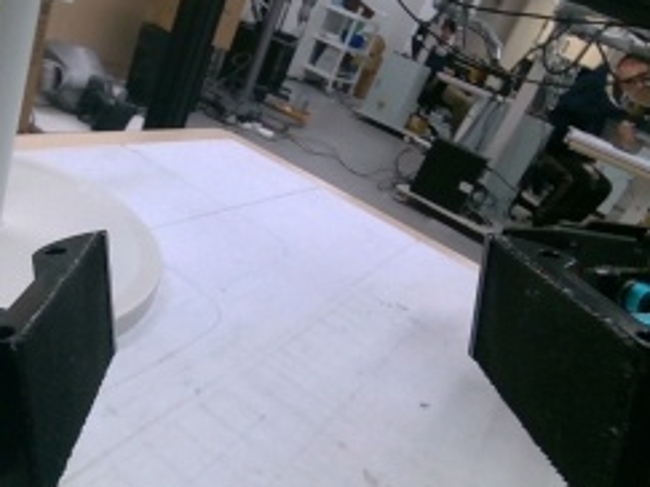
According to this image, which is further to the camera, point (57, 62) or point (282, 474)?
point (57, 62)

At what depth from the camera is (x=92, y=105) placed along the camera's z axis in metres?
2.397

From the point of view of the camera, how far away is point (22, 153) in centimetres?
42.1

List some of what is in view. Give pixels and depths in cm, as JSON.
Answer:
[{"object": "seated person", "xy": [611, 100], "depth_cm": 339.4}]

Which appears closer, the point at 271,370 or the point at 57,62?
the point at 271,370

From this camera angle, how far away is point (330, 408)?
0.310 m

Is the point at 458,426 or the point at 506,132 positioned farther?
the point at 506,132

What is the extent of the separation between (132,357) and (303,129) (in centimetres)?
393.8

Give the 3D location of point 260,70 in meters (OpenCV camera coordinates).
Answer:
(-0.447, -1.178, 3.949)

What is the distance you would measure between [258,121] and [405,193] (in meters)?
1.022

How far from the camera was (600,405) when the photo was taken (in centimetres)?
7.5

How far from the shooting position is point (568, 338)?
8.2 centimetres

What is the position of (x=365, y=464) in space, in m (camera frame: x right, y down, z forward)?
(0.018, 0.105, 0.282)

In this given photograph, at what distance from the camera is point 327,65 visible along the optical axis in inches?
203.37

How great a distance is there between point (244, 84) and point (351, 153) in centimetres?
89.3

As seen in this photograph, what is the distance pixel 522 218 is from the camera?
3.742 meters

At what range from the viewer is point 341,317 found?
40.9 centimetres

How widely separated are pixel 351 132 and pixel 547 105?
163.8cm
